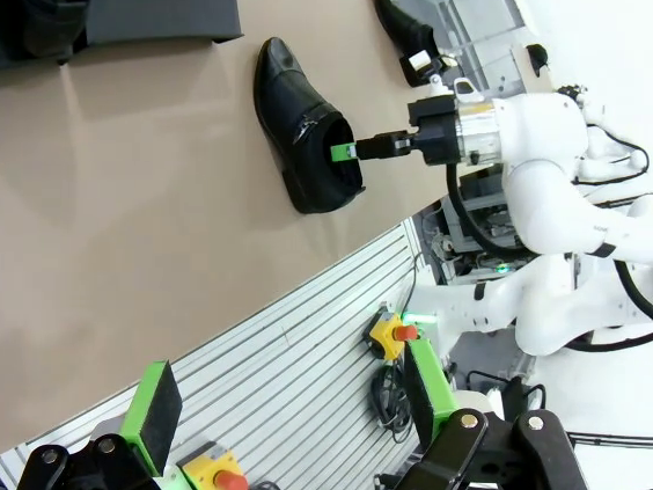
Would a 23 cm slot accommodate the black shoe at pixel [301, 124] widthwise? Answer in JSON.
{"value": true}
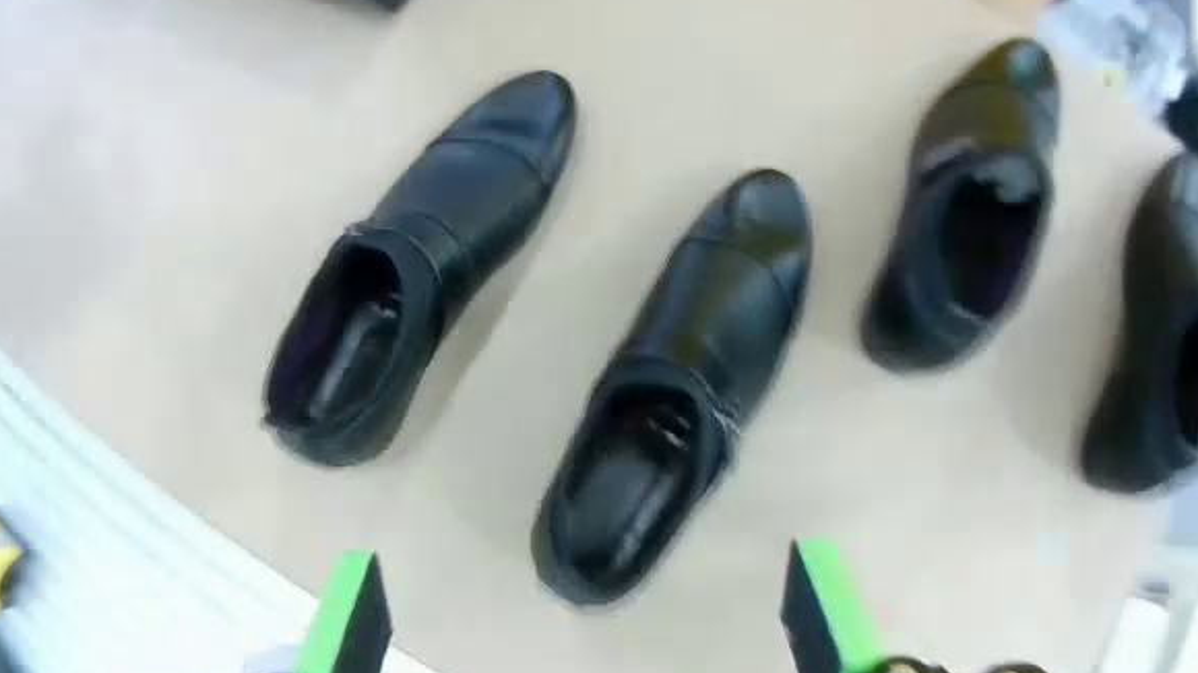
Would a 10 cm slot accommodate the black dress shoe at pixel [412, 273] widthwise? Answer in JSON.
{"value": true}
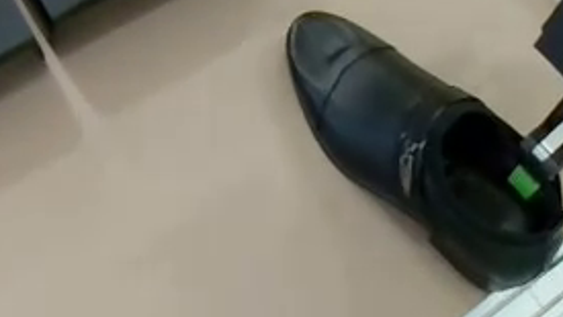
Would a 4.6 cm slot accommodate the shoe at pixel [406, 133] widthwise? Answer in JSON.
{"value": false}
